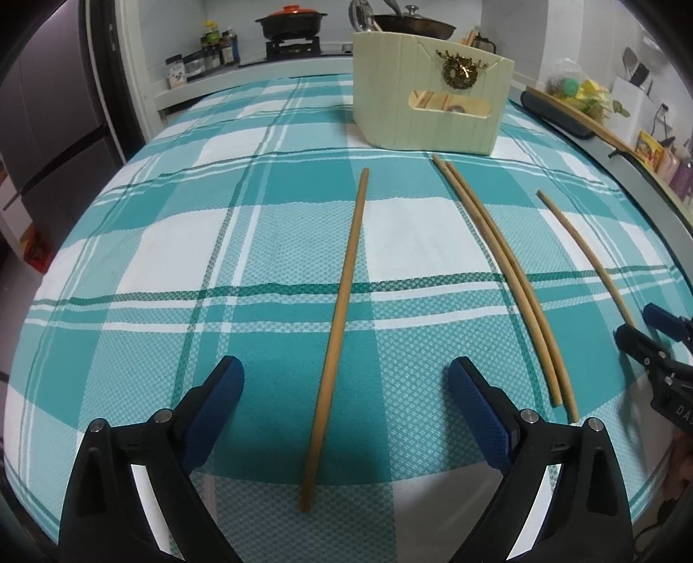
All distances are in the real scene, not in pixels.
Prompt: distance from point (x=464, y=409) to point (x=140, y=428)?
Response: about 4.6in

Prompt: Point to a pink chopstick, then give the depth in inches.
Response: The camera can't see the pink chopstick from here.

Prompt: between point (x=309, y=474) and the long thin wooden chopstick seen at (x=342, y=303) which is further from camera
Response: the long thin wooden chopstick seen at (x=342, y=303)

Prompt: Find the gold deer badge and give the pixel.
Response: (x=461, y=71)

